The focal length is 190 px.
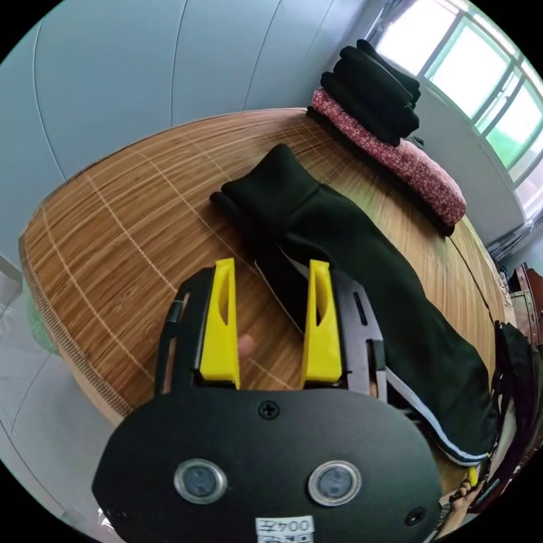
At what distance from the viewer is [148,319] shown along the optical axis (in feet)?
0.510

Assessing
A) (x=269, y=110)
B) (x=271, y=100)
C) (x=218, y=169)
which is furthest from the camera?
(x=271, y=100)

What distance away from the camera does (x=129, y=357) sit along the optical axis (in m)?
0.135

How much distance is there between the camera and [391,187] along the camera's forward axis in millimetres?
506

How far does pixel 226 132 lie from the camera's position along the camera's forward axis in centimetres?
28.6

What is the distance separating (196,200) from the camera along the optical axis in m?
0.216

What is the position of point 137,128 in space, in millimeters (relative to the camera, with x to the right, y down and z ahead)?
(-710, -755, 646)

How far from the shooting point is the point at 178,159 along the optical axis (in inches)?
8.68

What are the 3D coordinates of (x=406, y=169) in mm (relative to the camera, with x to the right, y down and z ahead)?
(433, -319, 450)

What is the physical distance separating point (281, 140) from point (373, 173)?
1.158 feet

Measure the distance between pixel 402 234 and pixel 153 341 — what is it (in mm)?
538

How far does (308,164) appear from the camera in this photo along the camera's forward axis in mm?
363

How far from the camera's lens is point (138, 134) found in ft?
2.240

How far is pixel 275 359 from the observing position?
189 mm

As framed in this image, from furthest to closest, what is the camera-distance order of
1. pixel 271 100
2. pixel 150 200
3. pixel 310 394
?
1. pixel 271 100
2. pixel 150 200
3. pixel 310 394

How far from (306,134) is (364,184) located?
208 mm

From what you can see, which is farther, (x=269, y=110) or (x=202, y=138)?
(x=269, y=110)

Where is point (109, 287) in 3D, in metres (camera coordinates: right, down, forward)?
(-0.163, 0.017, 0.145)

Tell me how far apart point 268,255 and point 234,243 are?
0.150 feet

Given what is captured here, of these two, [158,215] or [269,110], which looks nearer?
[158,215]

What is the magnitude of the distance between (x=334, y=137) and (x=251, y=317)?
612mm

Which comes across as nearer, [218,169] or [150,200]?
[150,200]

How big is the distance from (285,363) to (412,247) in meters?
0.427
